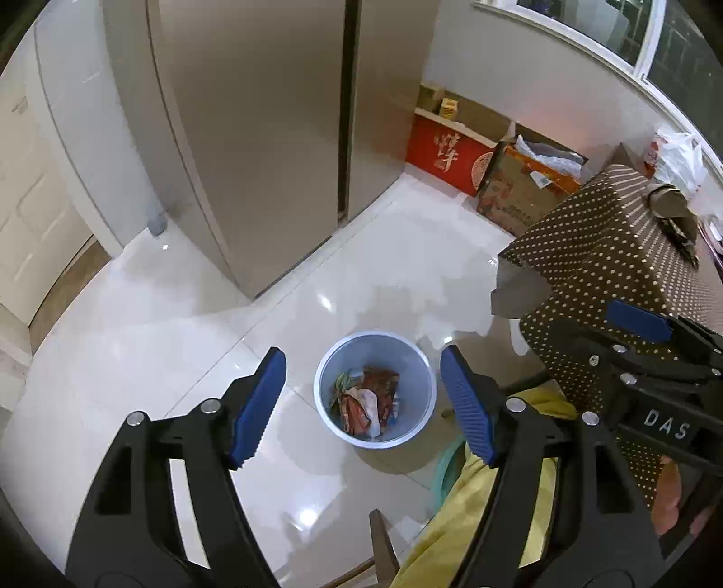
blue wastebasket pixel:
x=417, y=384
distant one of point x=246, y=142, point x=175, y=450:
point x=246, y=142
